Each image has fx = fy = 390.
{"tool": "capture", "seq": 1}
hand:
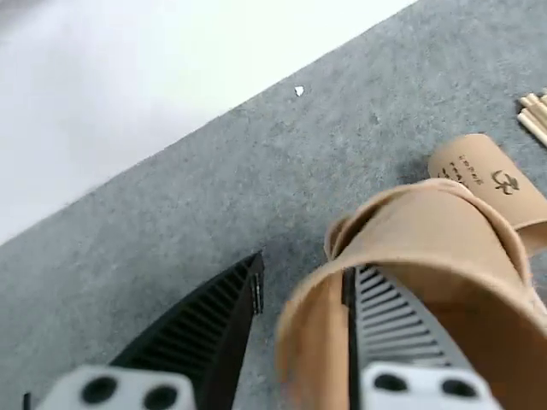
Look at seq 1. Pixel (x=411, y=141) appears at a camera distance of 34.4 centimetres.
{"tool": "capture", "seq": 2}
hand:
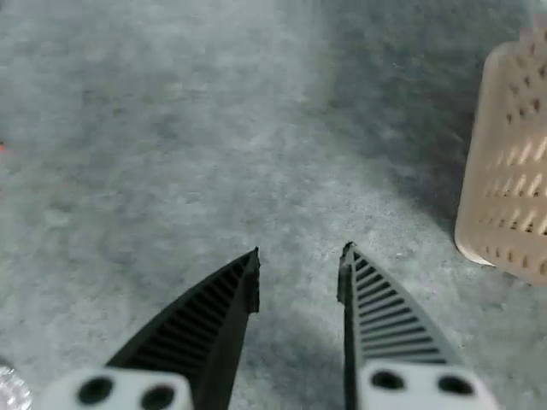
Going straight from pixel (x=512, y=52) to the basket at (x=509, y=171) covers 7.2 centimetres.
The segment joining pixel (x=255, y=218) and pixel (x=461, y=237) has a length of 13.4 centimetres.
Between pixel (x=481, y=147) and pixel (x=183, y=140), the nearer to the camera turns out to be pixel (x=481, y=147).
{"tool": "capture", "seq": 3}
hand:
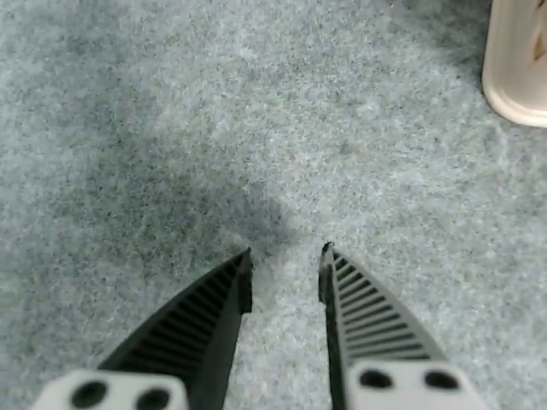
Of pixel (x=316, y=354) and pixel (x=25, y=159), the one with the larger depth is pixel (x=25, y=159).
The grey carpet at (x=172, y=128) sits 16.6 centimetres from the camera.
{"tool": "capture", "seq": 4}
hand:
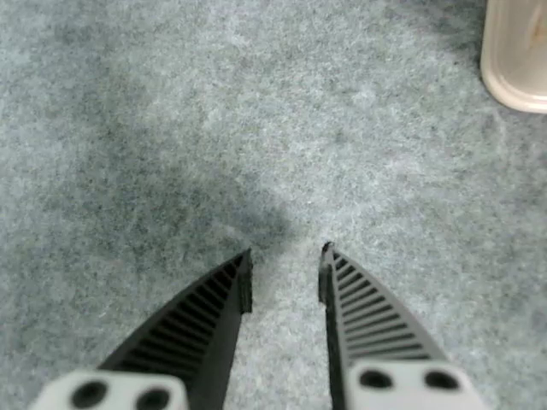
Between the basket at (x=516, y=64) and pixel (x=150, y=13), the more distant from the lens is pixel (x=150, y=13).
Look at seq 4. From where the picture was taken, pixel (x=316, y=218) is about 14.9 centimetres away.
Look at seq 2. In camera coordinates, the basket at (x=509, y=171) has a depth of 19.3 centimetres.
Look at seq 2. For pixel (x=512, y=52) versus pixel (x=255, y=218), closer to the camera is pixel (x=512, y=52).
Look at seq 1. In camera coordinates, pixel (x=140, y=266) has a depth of 40.5 centimetres.
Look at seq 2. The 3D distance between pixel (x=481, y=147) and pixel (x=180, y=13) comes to 22.4 centimetres.
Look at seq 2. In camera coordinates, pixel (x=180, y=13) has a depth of 28.0 centimetres.
